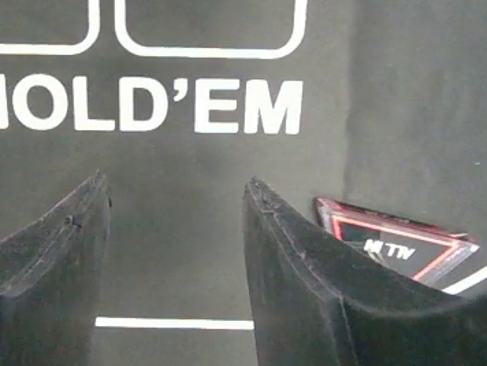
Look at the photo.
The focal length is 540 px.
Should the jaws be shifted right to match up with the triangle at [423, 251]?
Yes.

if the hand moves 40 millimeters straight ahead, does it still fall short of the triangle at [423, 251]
No.

